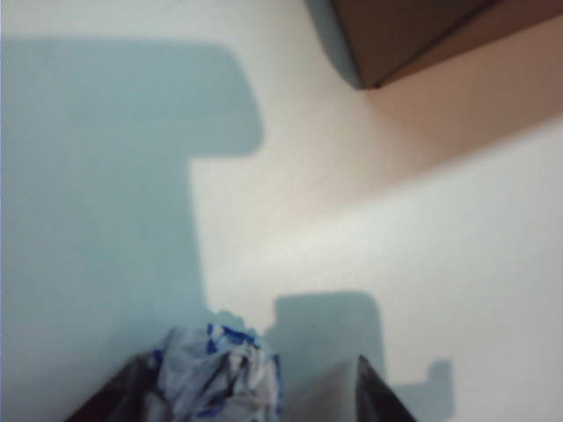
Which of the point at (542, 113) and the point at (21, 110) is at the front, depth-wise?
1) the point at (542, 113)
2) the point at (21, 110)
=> 2)
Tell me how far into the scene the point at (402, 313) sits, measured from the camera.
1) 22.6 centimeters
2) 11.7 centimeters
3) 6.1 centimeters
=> 2)
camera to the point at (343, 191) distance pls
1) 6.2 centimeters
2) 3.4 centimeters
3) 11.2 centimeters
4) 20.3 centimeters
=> 3)
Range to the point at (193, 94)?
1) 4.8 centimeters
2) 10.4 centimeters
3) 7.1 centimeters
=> 2)
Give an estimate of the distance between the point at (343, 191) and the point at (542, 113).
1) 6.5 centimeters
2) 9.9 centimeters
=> 1)
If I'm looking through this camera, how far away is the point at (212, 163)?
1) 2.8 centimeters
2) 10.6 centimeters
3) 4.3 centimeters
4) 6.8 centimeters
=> 2)
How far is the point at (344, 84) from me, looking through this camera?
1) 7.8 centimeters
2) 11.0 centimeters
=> 2)
